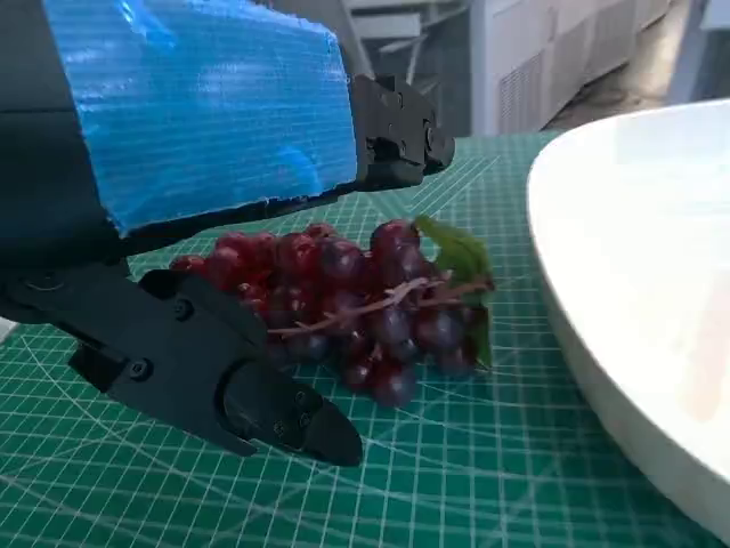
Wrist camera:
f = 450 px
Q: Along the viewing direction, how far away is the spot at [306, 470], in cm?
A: That's 16.5 cm.
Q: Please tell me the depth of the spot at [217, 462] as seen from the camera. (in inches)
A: Looks like 6.8 in.
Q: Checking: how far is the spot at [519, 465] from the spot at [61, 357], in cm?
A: Around 23.2 cm, point to point.
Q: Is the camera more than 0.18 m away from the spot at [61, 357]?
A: yep
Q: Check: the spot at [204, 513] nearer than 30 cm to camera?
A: yep
